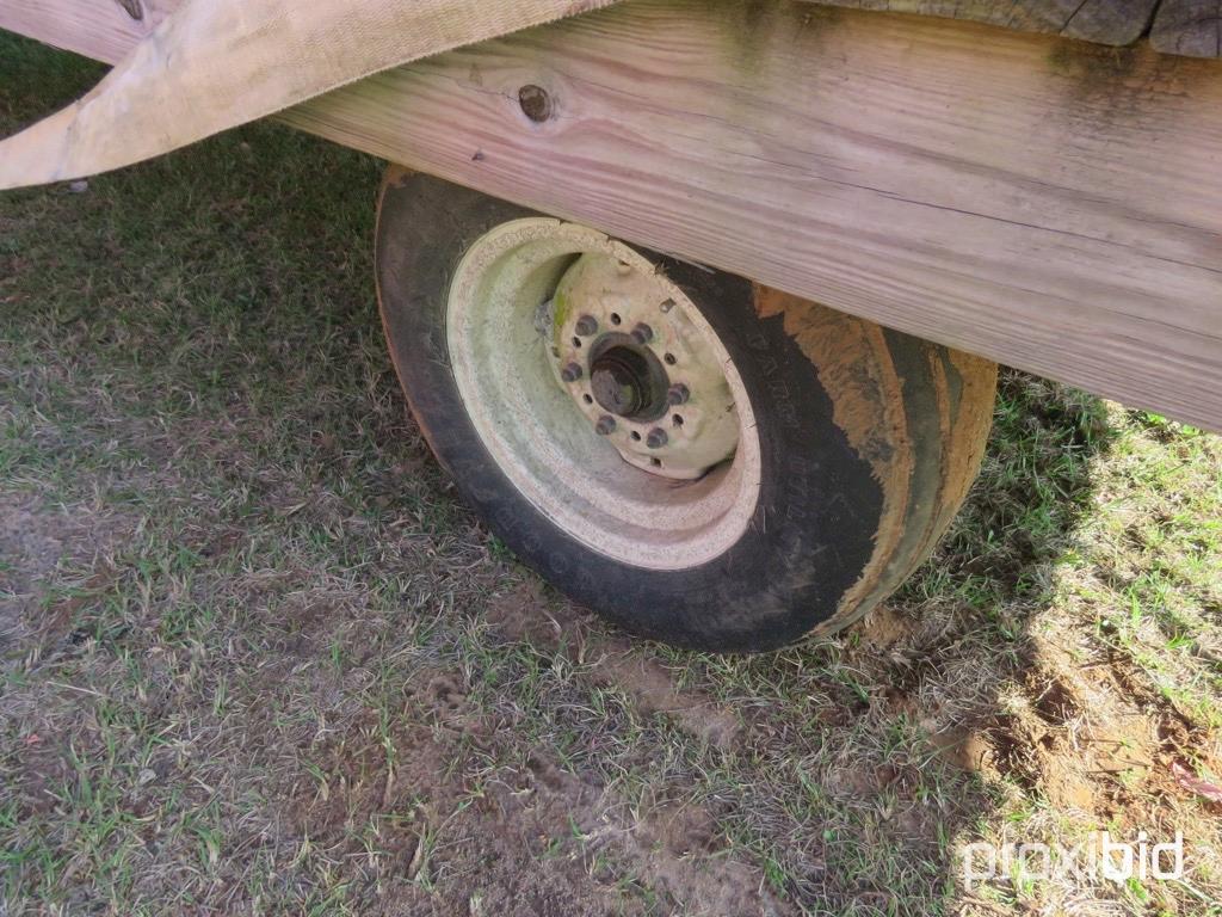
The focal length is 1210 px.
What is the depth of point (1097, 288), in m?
0.779
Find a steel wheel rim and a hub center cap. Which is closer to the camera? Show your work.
Steel wheel rim: pixel (561, 416), depth: about 138.3 cm
Hub center cap: pixel (624, 382), depth: about 123.9 cm
Compare the depths: 123.9 < 138.3
Answer: hub center cap
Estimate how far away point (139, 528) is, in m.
1.430
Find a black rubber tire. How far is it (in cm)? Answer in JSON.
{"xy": [812, 418], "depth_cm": 106.7}
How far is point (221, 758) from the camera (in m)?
1.238
